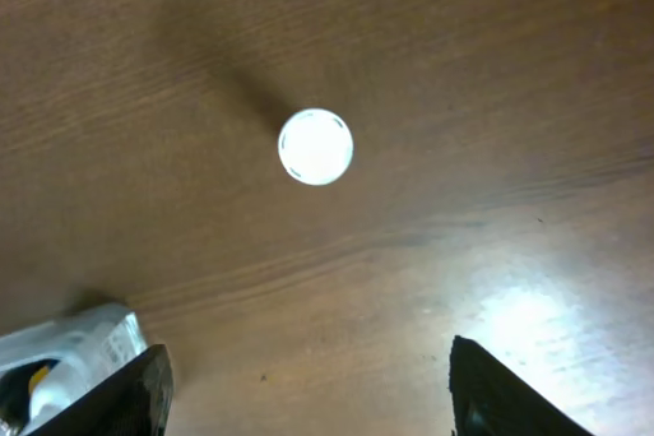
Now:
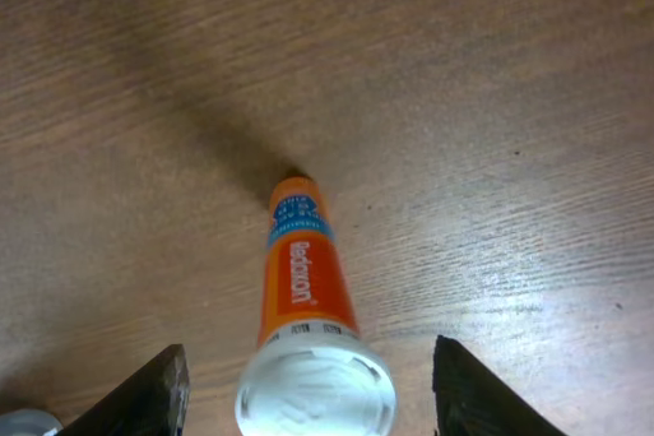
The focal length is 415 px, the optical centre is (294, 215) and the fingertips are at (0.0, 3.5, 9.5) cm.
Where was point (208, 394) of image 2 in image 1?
[242, 295]
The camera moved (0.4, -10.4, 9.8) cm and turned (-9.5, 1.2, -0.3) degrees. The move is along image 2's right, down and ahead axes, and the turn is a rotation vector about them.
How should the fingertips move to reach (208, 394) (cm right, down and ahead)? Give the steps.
In image 1: (242, 295)
Lens distortion: small
Corrected for the turn = (242, 295) rotated by (9.5, -1.2, 0.3) degrees = (234, 225)
Disparity in y = 225 − 394 = -169 px
Pixels from centre = 225 − 215 = 10 px
Depth = (focal length × move down − pixels from centre × move ahead) ÷ disparity = (415 × (-10.4) − 10 × 9.8) ÷ (-169) = (-4316 − 98) ÷ (-169) = -4414 ÷ (-169) = 26.1 cm
Right of the camera = (x − centre x) × depth ÷ focal length = (208 − 294) × 26.1 ÷ 415 = -5.4 cm
Down from the camera = (y − centre y) × depth ÷ focal length = (394 − 215) × 26.1 ÷ 415 = 11.3 cm
Offset = (right, down, depth) − fingertips = (-5.4, 11.3, 26.1) − (0.0, 3.5, 9.5) = (-5.4, 7.8, 16.6) cm
Would closing now pinch that exact spot? no
